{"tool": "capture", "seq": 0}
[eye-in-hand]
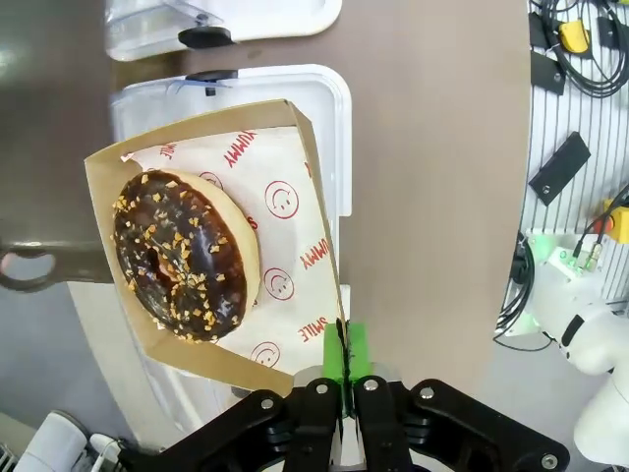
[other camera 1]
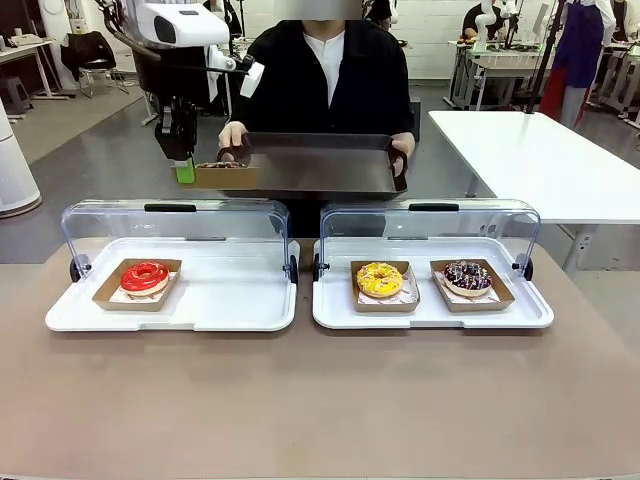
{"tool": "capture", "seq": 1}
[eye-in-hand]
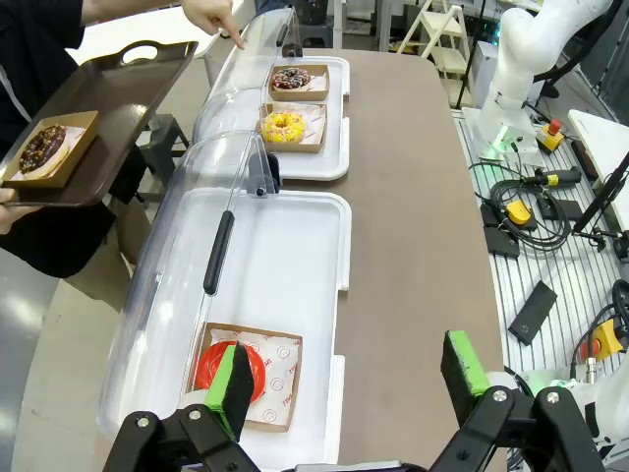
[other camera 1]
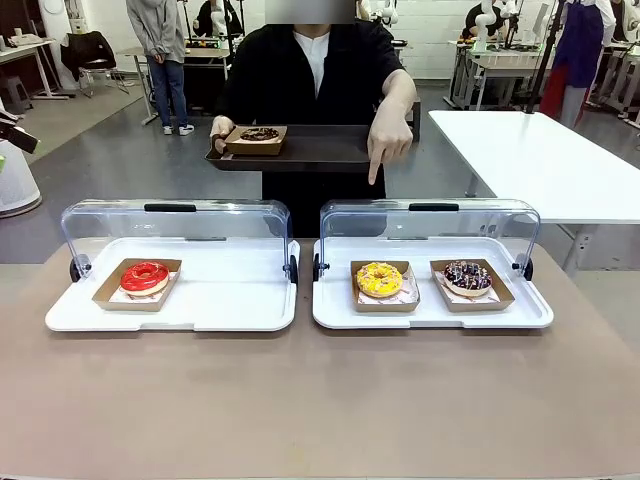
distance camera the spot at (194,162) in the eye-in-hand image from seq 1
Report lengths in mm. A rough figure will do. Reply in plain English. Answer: About 491 millimeters.
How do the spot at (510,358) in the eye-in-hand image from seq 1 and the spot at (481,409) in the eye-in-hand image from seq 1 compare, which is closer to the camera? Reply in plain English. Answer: Going with the spot at (481,409) in the eye-in-hand image from seq 1.
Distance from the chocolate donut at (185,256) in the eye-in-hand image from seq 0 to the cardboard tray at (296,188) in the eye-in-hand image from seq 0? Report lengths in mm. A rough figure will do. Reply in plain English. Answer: Best guess: 54 millimeters.
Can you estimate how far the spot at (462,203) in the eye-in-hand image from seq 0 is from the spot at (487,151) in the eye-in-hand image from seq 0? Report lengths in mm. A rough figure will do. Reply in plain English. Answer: The distance is about 77 millimeters.
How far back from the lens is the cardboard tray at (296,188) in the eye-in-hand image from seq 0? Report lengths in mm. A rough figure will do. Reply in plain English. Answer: Somewhere near 148 millimeters.
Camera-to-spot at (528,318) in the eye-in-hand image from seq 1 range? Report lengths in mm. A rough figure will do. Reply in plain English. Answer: The depth is 637 millimeters.
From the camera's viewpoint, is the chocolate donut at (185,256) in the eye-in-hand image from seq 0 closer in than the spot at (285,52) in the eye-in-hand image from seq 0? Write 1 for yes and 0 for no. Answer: 1
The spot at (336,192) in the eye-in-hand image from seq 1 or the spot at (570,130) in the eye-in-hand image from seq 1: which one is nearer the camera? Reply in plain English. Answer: The spot at (336,192) in the eye-in-hand image from seq 1 is closer.
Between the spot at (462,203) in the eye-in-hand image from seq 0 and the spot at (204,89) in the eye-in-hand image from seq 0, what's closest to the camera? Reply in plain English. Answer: The spot at (204,89) in the eye-in-hand image from seq 0 is the nearer one.
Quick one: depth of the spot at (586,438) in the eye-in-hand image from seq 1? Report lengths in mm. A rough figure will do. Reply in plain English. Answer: Somewhere near 62 millimeters.
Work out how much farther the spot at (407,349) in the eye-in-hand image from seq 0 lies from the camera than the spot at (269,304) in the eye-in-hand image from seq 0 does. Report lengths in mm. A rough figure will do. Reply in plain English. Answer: by 367 millimeters
